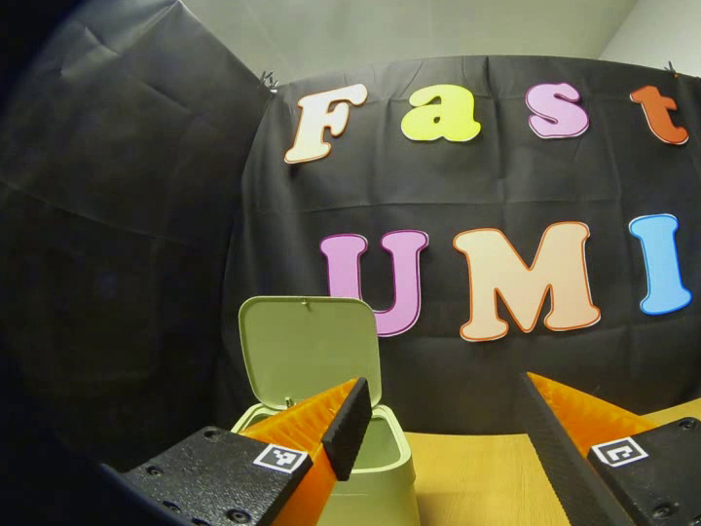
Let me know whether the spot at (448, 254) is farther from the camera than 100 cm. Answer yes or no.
No.
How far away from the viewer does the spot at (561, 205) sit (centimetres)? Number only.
59.3
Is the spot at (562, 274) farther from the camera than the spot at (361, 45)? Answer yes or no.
No.
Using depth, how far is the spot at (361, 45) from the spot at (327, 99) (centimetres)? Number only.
136.8
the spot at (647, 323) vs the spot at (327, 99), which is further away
spot at (327, 99)
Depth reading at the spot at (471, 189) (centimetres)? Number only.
69.4
